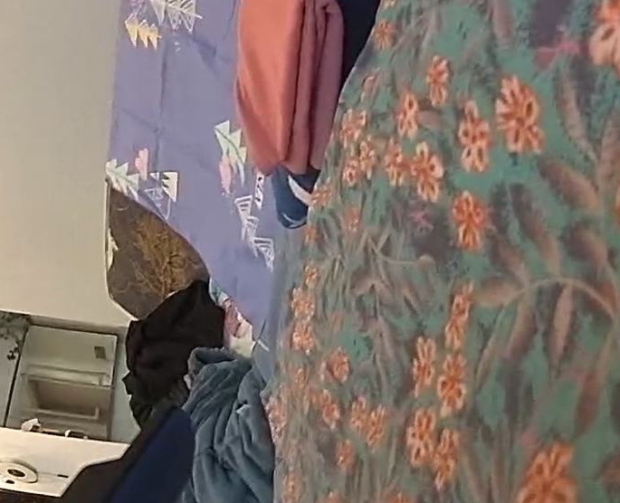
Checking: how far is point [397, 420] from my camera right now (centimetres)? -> 18.9 centimetres.
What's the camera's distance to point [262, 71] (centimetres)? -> 48.6 centimetres.
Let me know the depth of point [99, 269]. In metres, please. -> 1.784 metres.
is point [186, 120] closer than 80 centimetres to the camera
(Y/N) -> N.
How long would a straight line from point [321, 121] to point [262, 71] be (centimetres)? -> 7.3 centimetres.
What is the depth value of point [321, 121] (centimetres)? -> 48.0 centimetres.
